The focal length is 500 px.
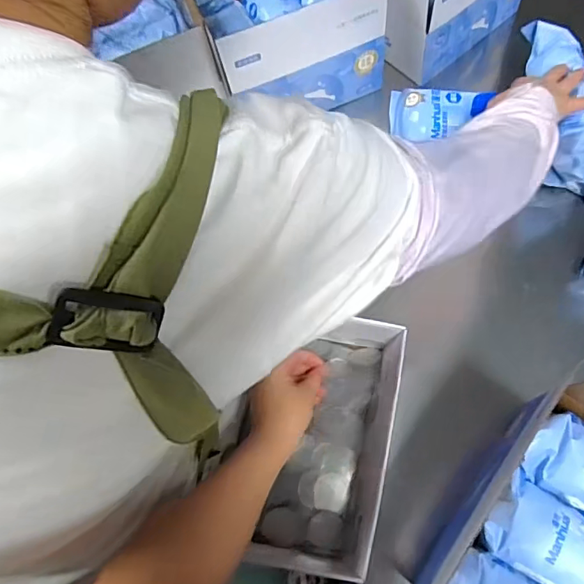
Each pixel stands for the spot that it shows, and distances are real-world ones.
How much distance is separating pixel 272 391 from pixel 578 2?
105.6cm

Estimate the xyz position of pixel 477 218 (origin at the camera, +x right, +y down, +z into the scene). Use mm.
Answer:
(153, -60, 396)

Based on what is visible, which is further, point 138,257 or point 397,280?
point 397,280

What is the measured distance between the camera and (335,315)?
303 millimetres

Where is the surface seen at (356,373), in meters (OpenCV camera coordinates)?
(0.079, 0.098, 0.607)

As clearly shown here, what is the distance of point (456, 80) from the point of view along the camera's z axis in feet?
2.653

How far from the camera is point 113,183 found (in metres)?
0.192

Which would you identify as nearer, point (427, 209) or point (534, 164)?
point (427, 209)

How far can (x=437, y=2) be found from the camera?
63.4 cm

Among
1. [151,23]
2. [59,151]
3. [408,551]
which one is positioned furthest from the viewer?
[151,23]

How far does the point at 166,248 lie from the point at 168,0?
2.256ft

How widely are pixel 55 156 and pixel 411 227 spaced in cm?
20.8

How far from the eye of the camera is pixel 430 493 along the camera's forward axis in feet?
1.971

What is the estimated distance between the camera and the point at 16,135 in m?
0.179

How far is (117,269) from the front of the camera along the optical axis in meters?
0.197

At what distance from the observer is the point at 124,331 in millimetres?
198

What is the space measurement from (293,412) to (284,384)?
2.8 centimetres

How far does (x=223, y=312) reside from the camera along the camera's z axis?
23.2 cm

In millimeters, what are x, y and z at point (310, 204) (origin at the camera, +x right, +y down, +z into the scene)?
(9, -42, 237)

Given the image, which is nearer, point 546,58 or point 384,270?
point 384,270

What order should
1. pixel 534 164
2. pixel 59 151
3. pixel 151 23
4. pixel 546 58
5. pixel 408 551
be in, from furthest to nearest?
pixel 151 23, pixel 546 58, pixel 408 551, pixel 534 164, pixel 59 151

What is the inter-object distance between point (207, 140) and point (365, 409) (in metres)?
0.445

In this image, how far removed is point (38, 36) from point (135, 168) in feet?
0.184
